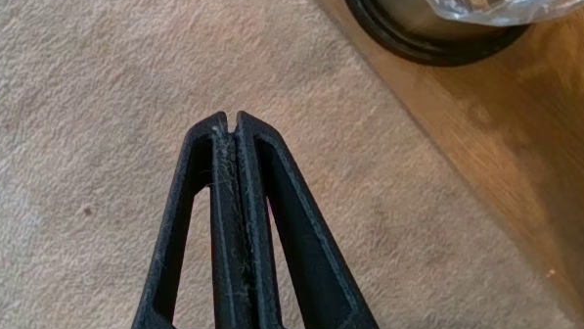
Find the distance between the surface at (581,262) and the camera. [centimetres] Tell me briefly.
Answer:
Looks like 74.6 centimeters.
What's the depth of the surface at (111,258) in this frame in centimetres? Answer in a sentence.
Answer:
That's 64.1 centimeters.
For this image, determine the depth of the surface at (138,196). [centimetres] Tell me briefly.
Answer:
Roughly 65.5 centimeters from the viewpoint.
distance from the surface at (66,62) to the surface at (111,258) in centimetres? Tell me briefly.
Answer:
Best guess: 21.6 centimeters.
Depth to the surface at (423,156), please. [centimetres] Answer in a sentence.
Answer:
It's about 72.2 centimeters away.
